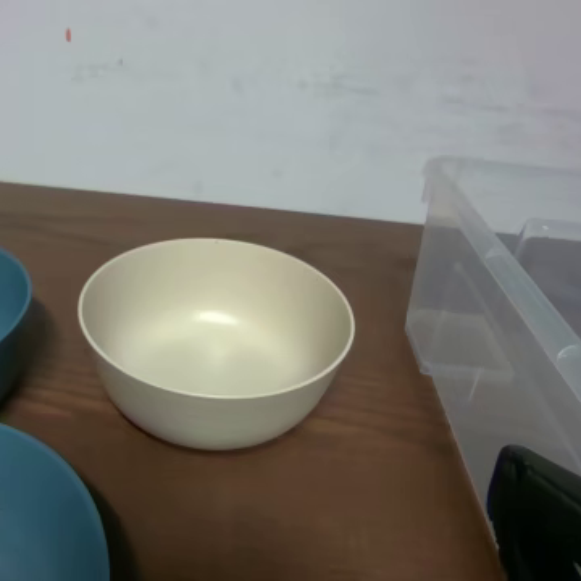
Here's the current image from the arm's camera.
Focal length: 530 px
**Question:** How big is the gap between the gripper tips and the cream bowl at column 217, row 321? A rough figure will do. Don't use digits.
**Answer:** Twenty-nine centimetres

